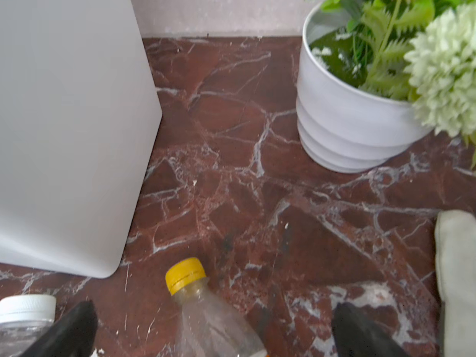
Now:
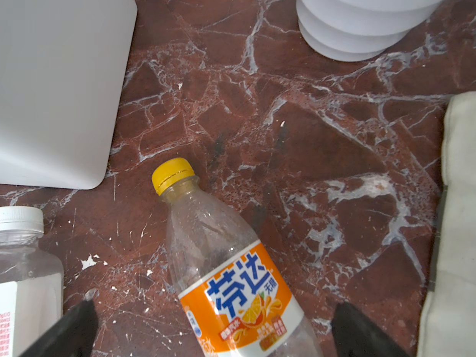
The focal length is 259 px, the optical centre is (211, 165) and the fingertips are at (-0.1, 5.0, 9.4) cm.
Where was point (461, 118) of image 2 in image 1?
[449, 235]
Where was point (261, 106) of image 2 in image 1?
[267, 208]
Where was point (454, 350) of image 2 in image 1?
out of view
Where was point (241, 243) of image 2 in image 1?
[246, 350]
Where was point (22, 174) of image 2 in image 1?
[40, 261]
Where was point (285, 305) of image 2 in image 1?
out of view
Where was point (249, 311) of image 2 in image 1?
out of view
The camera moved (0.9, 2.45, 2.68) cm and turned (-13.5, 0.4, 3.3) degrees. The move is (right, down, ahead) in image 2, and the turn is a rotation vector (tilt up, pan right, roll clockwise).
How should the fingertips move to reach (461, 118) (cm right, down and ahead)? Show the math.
Match in image 1: (449, 235)
Lens distortion: small, but non-square pixels can throw off triangulation
Depth ≈ 19.9 cm
Right of the camera ≈ 19.3 cm
Down from the camera ≈ -3.4 cm
Offset = (right, down, depth) - fingertips = (19.3, -3.4, 19.9) - (-0.1, 5.0, 9.4) = (19.4, -8.4, 10.5) cm
Between the fingers? no
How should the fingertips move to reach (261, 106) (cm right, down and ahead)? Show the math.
Match in image 1: (267, 208)
Lens distortion: small, but non-square pixels can throw off triangulation
Depth ≈ 23.3 cm
Right of the camera ≈ 4.6 cm
Down from the camera ≈ -5.0 cm
Offset = (right, down, depth) - fingertips = (4.6, -5.0, 23.3) - (-0.1, 5.0, 9.4) = (4.7, -10.0, 13.9) cm
Between the fingers? no
